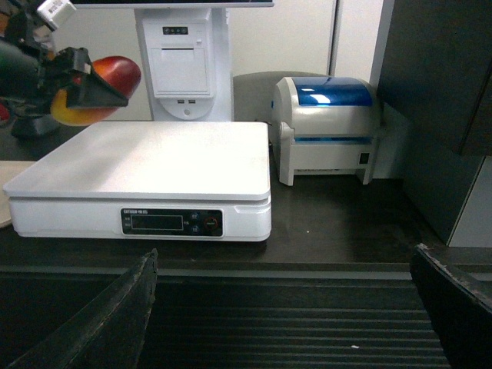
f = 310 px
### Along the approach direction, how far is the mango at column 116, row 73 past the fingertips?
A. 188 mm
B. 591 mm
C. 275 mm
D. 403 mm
C.

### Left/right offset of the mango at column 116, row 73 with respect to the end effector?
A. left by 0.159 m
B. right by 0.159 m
A.

